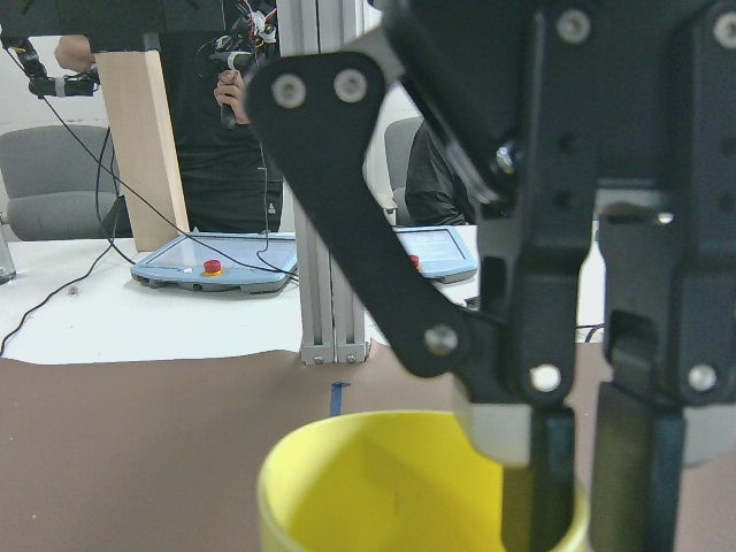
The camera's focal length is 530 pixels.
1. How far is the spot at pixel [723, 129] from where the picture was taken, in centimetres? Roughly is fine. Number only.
10
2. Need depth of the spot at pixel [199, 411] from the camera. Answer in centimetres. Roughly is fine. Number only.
49
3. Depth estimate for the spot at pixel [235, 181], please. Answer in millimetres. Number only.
1424
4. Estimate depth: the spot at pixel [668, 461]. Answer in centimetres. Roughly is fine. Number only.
11
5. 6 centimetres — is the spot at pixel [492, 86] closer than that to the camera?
nope
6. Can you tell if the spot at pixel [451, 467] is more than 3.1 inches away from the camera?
yep
